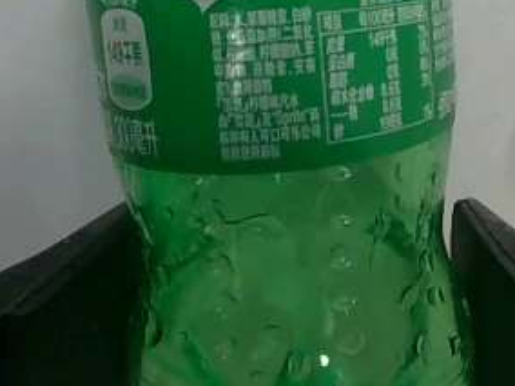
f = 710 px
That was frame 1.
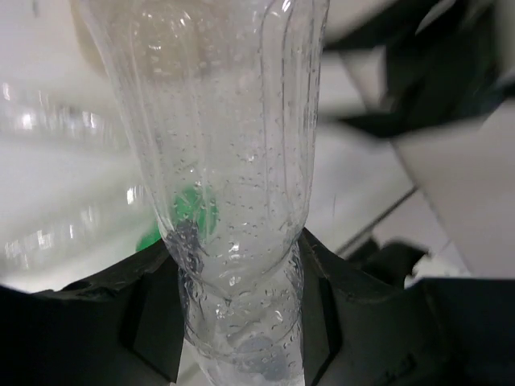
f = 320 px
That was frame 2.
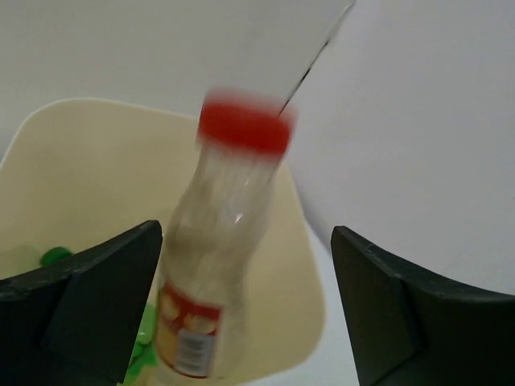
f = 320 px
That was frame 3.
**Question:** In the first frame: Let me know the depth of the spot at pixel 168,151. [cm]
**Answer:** 10.0 centimetres

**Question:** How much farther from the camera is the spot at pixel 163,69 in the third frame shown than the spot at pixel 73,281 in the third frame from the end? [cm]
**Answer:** 32.5 centimetres

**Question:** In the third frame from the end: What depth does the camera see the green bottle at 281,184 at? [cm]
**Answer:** 9.7 centimetres

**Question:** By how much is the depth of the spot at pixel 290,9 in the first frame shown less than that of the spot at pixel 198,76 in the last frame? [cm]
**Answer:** 38.5 centimetres

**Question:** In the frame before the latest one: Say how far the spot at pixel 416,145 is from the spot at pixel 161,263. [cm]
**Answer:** 68.3 centimetres

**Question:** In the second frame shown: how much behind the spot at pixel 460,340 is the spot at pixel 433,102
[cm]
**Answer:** 16.8 centimetres

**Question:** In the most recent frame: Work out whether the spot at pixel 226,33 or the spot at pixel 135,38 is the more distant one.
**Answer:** the spot at pixel 226,33

